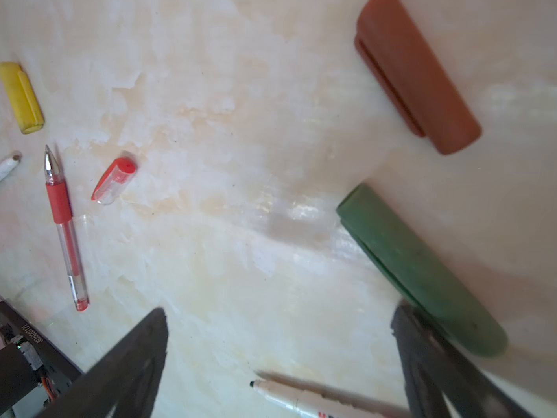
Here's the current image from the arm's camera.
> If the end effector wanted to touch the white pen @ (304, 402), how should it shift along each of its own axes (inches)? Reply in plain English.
From the current fingertip position, the white pen @ (304, 402) is reached by moving 0.5 inches to the right, 2.3 inches down and 0.2 inches forward.
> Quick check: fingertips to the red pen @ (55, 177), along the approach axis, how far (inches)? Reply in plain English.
Depth-wise, along the approach, the red pen @ (55, 177) lies in front of the fingers by 3.9 inches.
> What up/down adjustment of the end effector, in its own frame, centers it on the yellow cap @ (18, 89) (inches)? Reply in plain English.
From the hand camera's perspective, the yellow cap @ (18, 89) is offset from the gripper centerline by 2.2 inches up.
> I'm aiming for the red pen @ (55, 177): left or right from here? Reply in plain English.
To center on the red pen @ (55, 177), the arm must translate left.
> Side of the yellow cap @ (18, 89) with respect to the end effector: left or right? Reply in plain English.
To line up with the yellow cap @ (18, 89), the gripper must shift left.
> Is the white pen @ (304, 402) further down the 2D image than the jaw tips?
Yes.
